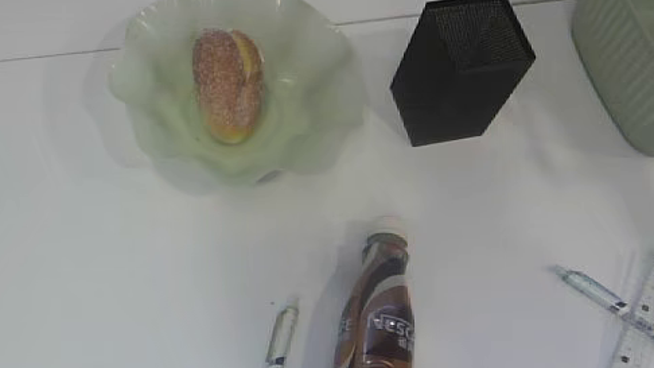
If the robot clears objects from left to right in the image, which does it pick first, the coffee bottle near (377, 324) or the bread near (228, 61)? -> the bread
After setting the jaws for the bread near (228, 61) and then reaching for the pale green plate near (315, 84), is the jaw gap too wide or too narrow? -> too narrow
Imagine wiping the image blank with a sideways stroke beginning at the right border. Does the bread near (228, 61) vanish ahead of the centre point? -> no
